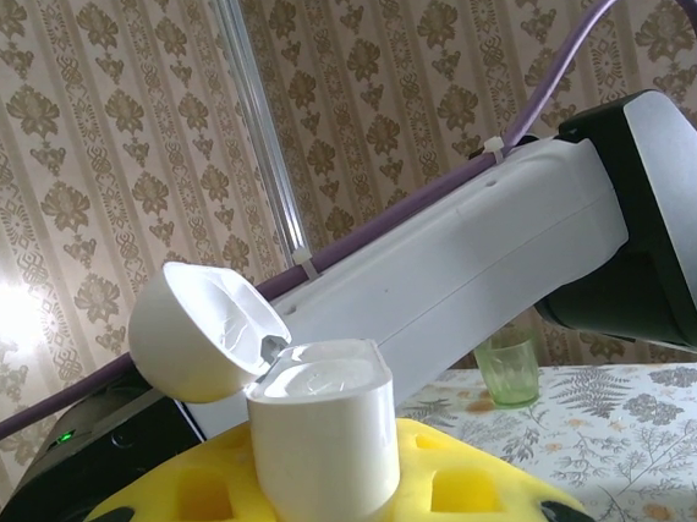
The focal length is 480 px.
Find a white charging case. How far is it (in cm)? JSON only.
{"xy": [325, 441], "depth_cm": 5.9}
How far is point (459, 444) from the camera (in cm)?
7.8
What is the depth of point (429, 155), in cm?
81.6
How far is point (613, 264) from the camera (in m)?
0.215
